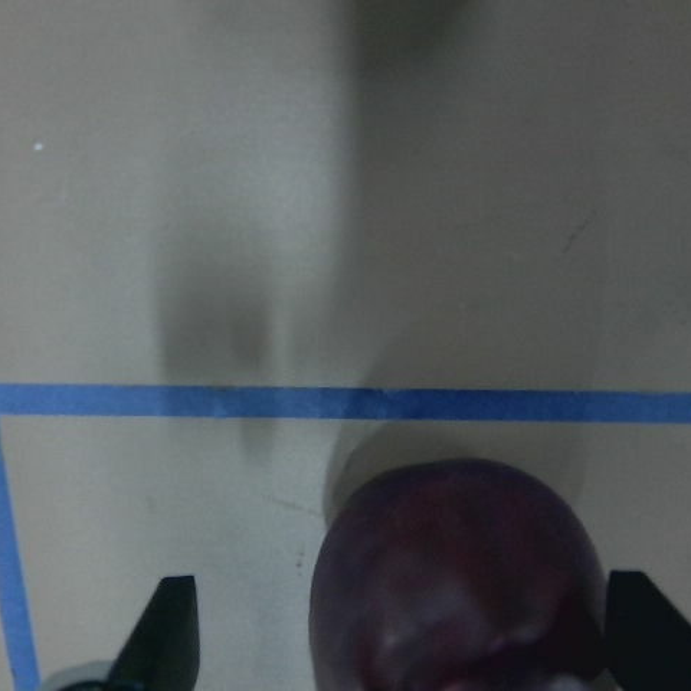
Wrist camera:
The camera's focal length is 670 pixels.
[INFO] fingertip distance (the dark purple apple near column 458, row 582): 0.7 in
